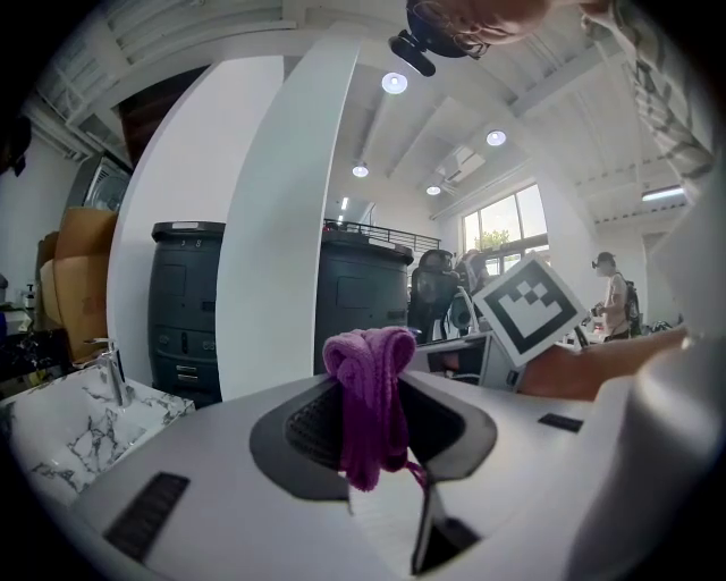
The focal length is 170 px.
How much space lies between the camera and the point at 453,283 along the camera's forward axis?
1.202m

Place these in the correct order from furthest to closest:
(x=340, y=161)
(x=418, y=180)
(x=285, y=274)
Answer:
1. (x=418, y=180)
2. (x=340, y=161)
3. (x=285, y=274)

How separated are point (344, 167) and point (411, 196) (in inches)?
107.15

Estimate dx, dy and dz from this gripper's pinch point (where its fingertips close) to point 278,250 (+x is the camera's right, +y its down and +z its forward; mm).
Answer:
(-187, -131, 217)

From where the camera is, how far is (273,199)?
1.059 feet

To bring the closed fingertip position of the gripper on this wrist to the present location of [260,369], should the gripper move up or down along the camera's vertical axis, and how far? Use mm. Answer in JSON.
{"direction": "down", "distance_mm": 120}

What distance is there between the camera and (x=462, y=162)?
416.0 centimetres

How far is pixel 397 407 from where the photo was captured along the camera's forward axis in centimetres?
8.6

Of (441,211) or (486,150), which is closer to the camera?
(486,150)

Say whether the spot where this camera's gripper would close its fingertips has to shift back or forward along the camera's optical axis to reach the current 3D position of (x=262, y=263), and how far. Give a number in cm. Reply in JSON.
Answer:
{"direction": "forward", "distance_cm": 20.9}

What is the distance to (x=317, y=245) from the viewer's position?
349 mm

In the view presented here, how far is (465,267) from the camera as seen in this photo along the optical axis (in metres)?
1.986

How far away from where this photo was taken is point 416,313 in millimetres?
1173

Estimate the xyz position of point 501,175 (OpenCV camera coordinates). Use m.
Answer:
(3.830, -3.172, 3.539)

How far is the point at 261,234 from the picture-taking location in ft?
1.041

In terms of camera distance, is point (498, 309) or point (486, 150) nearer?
point (498, 309)

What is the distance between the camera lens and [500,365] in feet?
0.320

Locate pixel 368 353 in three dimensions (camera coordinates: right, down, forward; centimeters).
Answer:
(0.1, 3.6, 9.1)

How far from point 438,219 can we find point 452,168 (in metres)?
2.417

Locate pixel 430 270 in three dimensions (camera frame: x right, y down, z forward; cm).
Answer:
(44.9, -12.0, 114.1)

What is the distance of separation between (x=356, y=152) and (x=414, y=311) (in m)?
5.974

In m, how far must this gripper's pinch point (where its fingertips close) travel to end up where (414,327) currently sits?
1.157

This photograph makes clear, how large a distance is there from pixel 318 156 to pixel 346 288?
1.507 ft

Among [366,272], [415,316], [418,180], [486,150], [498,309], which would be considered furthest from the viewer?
[418,180]

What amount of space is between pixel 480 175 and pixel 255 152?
6.391 m

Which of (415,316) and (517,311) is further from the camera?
(415,316)

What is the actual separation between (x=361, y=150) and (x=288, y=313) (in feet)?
20.959
